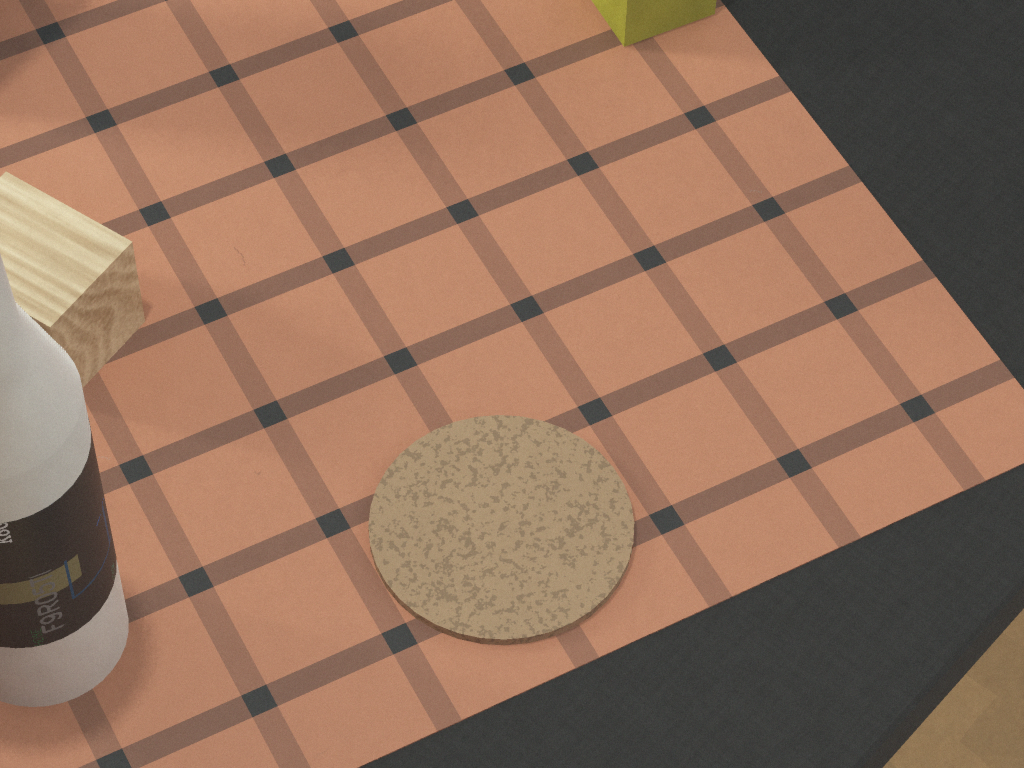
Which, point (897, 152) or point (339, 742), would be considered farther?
point (897, 152)

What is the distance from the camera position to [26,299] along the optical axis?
94.9 cm

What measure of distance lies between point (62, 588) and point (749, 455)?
26.2 cm

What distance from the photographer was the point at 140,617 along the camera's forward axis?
92.9cm

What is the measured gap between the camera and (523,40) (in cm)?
109.0

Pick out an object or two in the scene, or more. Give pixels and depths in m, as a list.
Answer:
- coaster (501, 530): 0.947 m

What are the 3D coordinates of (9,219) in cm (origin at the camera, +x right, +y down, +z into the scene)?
(-18.3, -6.0, 97.0)

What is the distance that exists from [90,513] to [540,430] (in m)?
0.194

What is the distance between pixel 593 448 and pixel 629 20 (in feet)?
0.662

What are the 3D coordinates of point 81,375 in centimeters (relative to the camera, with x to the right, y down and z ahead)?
(-15.8, -0.3, 98.0)

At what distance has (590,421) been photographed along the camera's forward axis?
38.59 inches

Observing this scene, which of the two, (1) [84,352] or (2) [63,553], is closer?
(2) [63,553]

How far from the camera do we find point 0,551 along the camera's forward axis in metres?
0.827

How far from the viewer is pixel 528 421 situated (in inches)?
38.38

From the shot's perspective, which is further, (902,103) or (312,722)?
(902,103)

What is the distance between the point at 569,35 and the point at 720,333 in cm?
16.1

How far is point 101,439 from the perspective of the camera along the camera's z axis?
0.972 meters

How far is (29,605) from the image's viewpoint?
0.855m
